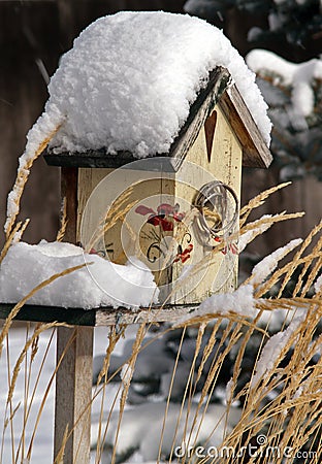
Seen from the camera, which is farther off, the weathered wood plank at <245, 130> or the snow-covered birdhouse at <157, 146>? -> the weathered wood plank
Could you tell me the width of the snow-covered birdhouse at <157, 146>, in meters? -> 0.22 metres
How long is the metal ring on birdhouse at <216, 210>, in meters? -> 0.07 metres
Measure how far the snow-covered birdhouse at <157, 146> and the metal ring on birdhouse at <216, 210> are from each other. Give it in meters. -> 0.14 metres
Give the depth of the metal ring on birdhouse at <216, 210> relative to the camera. Give it in meters. -> 1.24 metres
